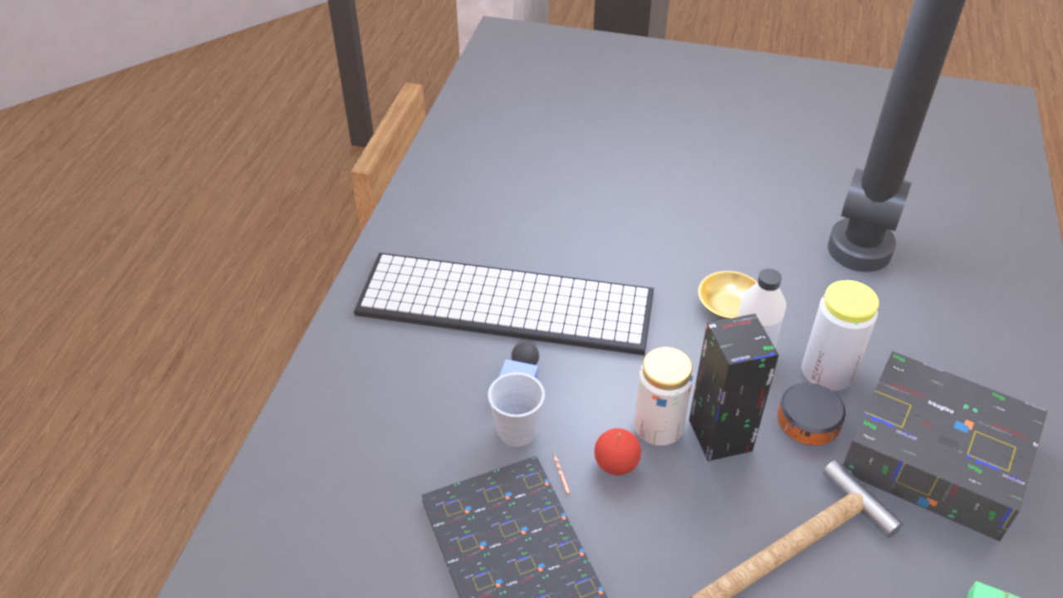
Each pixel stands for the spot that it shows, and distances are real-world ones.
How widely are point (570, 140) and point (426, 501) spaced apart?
79.1 cm

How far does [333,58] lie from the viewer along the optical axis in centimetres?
341.9

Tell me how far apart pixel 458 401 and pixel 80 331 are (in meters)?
1.572

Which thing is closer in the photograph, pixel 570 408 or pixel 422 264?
pixel 570 408

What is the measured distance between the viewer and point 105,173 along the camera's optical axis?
297.4cm

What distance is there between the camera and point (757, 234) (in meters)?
1.595

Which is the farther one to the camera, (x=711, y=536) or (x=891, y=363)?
(x=891, y=363)

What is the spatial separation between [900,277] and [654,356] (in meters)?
0.516

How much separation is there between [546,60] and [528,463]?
38.44 inches

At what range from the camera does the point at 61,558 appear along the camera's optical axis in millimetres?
2068

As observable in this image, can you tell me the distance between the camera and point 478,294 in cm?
147.6

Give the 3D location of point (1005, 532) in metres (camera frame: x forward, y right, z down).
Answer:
(1.187, 0.572, 0.282)

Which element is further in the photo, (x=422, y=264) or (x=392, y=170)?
(x=392, y=170)

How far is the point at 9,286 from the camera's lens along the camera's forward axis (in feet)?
8.641

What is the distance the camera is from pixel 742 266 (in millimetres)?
1543

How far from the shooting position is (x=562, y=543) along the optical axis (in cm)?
118.6

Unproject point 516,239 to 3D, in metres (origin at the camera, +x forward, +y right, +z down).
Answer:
(1.587, -0.023, -0.096)
